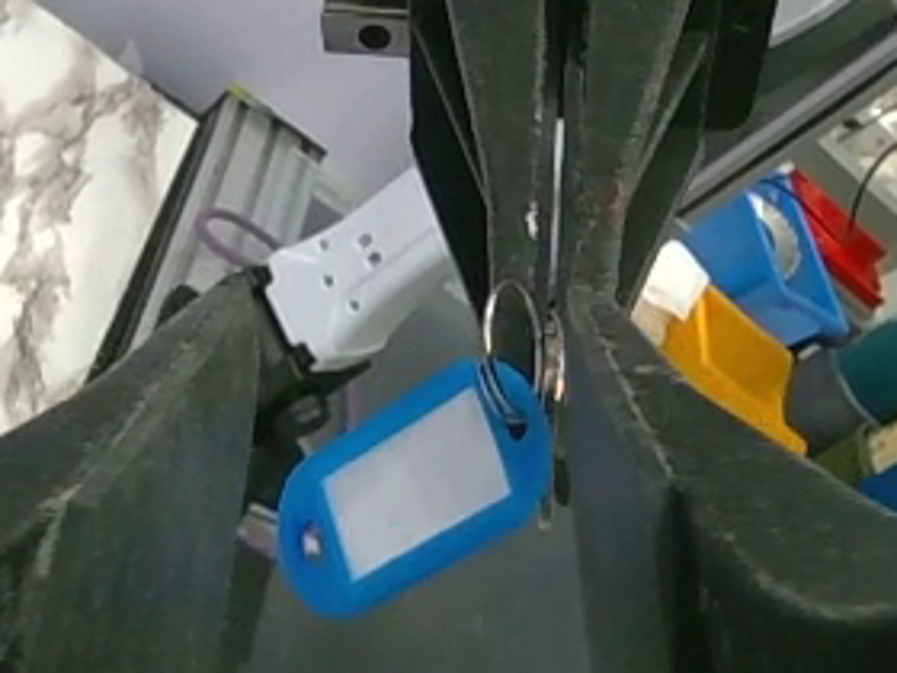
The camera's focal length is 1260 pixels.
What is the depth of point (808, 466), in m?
0.090
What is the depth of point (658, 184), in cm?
20.6
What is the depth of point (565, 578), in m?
0.916
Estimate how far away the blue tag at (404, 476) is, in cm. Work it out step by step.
True size ≈ 2.2 cm
Edge pixels: (370, 421), (457, 559)
Apparent size = √((457 − 370)² + (559 − 421)²) = 163 px
Distance = focal length × true size ÷ apparent size = 1260 × 2.2 ÷ 163 = 17.0 cm
